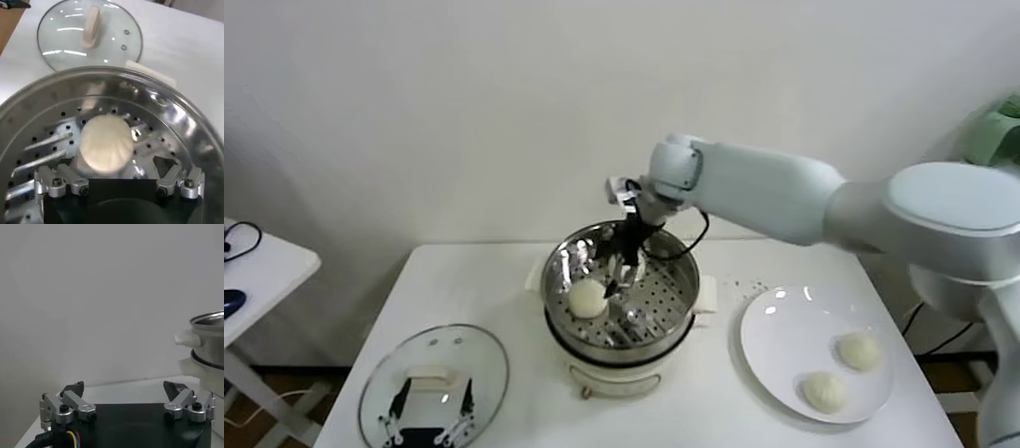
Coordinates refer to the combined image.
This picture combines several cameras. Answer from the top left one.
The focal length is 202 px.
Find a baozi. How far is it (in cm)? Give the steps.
Position in the image: (105, 143)
Endpoints: (102, 175), (109, 113)
Span in pixels = sqrt((109 - 102)**2 + (175 - 113)**2) = 62 px
True span ~ 8.1 cm
Depth = focal length * true span / span in pixels = 202 * 8.1 / 62 = 26.4 cm
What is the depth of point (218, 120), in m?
0.52
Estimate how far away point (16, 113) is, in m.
0.24
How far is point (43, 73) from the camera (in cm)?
49.2
